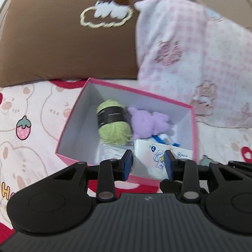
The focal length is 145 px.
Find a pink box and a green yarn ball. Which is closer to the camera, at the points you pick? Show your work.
Pink box: pixel (72, 124), depth: about 29.1 cm
Green yarn ball: pixel (114, 123), depth: about 33.1 cm
Compare the depths: 29.1 < 33.1
Answer: pink box
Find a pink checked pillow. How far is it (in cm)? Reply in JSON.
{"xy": [213, 63], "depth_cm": 38.9}
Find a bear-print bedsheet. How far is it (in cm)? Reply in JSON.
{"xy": [26, 120], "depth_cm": 32.9}
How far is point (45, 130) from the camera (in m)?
0.338
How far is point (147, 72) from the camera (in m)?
0.397
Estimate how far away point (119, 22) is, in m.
0.338
